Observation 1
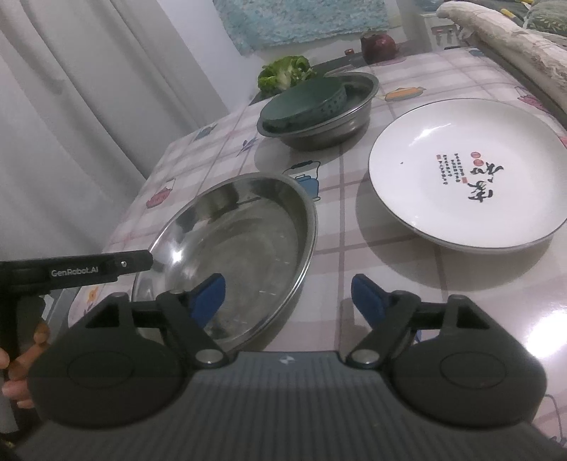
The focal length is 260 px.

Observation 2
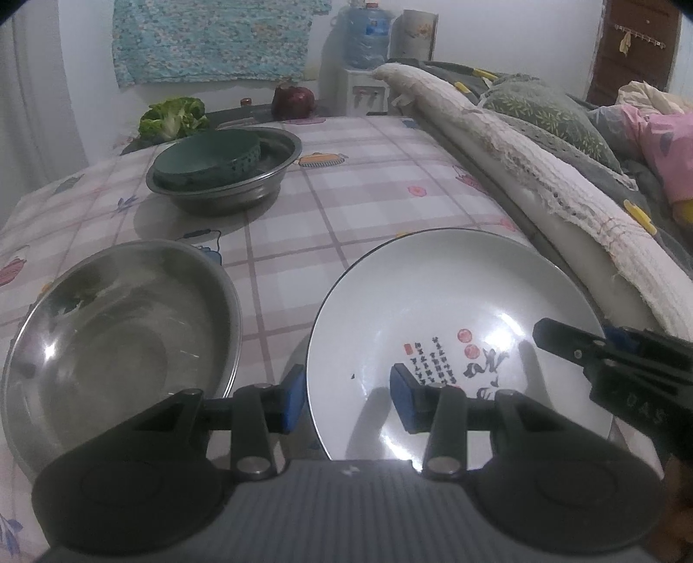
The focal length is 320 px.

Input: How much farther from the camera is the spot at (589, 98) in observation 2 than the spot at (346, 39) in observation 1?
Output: 26.3 cm
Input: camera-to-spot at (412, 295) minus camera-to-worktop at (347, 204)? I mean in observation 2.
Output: -12.2 cm
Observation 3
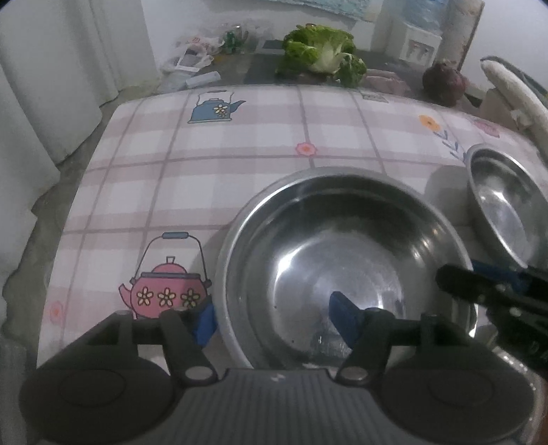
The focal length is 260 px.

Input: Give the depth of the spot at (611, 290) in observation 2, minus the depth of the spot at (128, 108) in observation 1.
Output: -104.8 cm
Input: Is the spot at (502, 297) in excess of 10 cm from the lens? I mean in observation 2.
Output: Yes
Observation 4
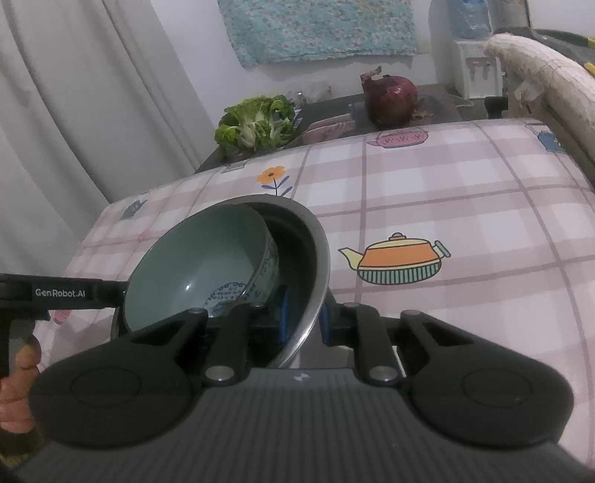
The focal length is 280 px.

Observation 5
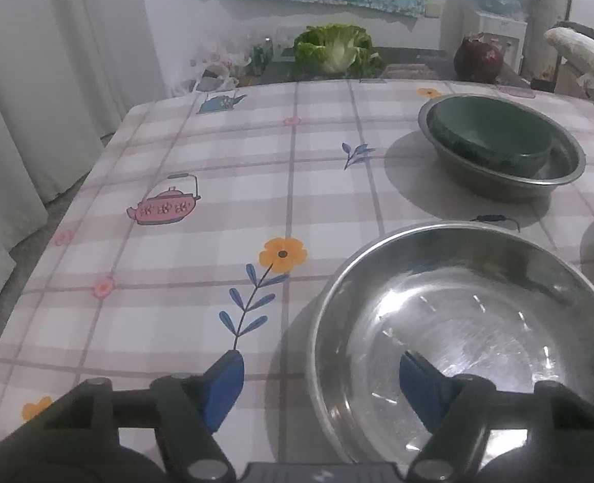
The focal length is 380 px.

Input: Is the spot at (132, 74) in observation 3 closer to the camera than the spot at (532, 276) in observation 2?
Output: No
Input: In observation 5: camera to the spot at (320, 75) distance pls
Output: 64.1 cm
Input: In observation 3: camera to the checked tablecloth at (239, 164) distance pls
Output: 24.7 cm
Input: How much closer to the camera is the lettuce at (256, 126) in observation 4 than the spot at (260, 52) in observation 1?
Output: 140.0 cm
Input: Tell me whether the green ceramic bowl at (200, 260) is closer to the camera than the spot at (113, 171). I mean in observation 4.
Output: Yes
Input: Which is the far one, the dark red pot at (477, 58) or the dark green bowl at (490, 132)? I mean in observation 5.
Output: The dark red pot
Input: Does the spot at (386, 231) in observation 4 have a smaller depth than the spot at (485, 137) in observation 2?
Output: Yes
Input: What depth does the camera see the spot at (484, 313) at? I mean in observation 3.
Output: 16.6 cm
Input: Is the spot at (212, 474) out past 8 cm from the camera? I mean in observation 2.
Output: No
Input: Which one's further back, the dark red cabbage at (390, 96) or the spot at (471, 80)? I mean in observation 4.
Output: The spot at (471, 80)
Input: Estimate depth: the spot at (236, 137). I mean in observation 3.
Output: 26.9 cm
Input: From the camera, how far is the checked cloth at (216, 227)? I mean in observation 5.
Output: 31.9 cm
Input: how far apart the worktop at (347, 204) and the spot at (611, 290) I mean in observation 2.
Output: 28.0 cm
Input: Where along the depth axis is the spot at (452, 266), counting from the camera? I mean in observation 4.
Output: 16.3 cm
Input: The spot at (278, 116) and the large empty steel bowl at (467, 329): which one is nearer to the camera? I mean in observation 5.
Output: The large empty steel bowl at (467, 329)
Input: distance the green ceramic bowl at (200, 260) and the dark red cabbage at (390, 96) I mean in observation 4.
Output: 36.2 cm
